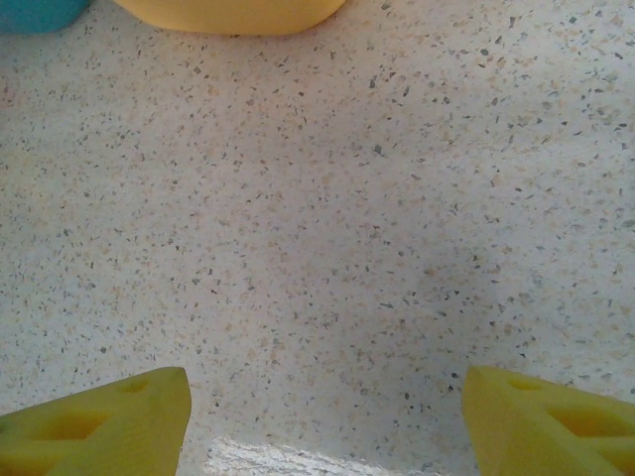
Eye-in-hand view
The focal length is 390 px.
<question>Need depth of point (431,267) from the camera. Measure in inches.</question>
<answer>approximately 6.3 inches</answer>
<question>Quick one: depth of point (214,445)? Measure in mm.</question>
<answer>approximately 186 millimetres</answer>
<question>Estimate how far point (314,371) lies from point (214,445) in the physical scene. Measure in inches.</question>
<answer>approximately 2.5 inches</answer>
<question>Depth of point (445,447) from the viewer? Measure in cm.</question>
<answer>approximately 15.3 centimetres</answer>
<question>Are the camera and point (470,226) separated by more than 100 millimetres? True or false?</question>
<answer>true</answer>
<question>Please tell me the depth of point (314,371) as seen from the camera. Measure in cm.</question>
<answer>approximately 17.3 centimetres</answer>
